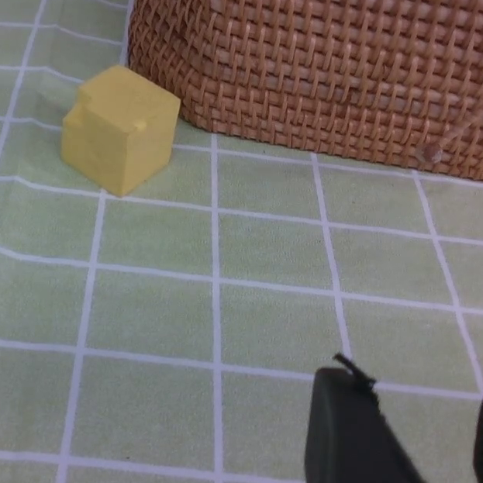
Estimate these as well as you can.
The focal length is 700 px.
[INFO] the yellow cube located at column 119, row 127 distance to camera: 0.275 meters
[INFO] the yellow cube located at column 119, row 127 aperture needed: 0.050 meters
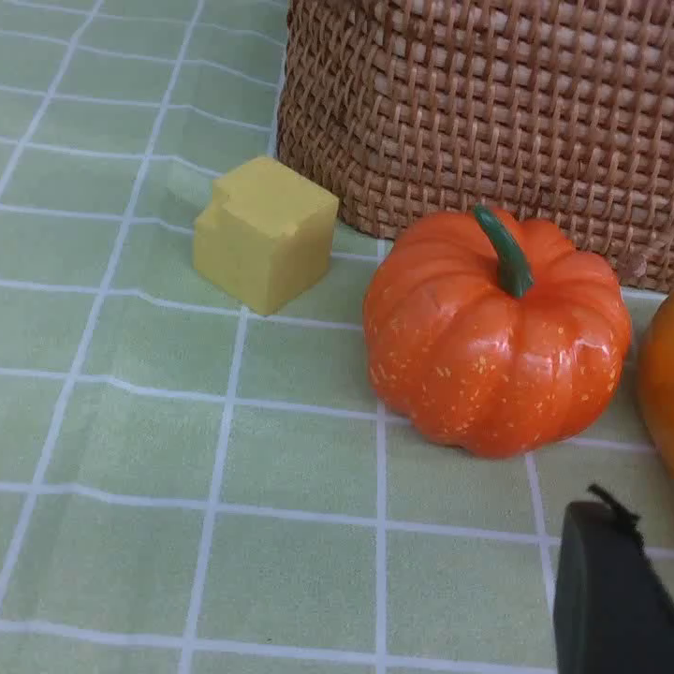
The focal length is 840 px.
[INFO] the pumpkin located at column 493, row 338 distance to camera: 0.231 meters
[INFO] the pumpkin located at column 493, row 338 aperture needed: 0.078 meters
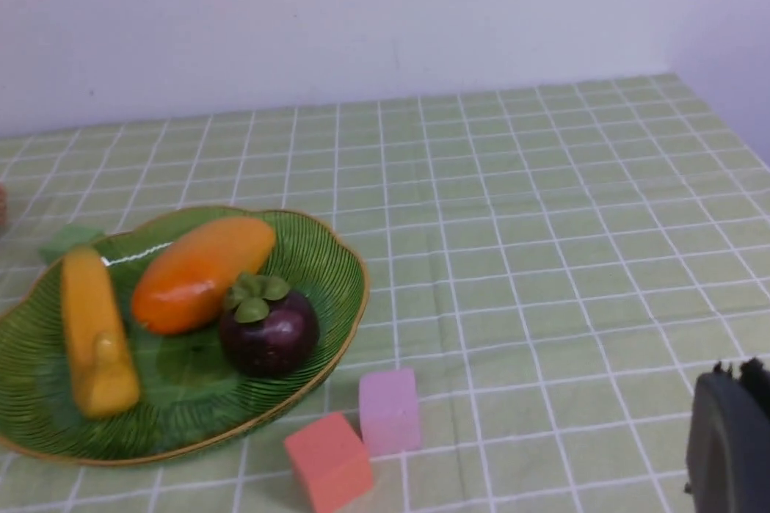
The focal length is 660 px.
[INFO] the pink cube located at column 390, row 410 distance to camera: 0.397 meters
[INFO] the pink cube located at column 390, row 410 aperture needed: 0.035 meters
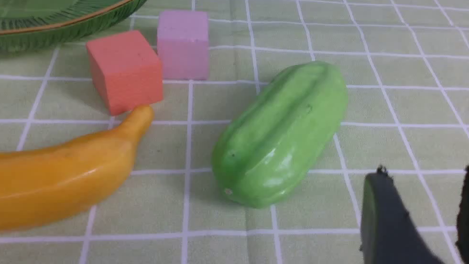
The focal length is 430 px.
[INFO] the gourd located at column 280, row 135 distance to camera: 0.224 meters
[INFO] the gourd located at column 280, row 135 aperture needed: 0.048 meters
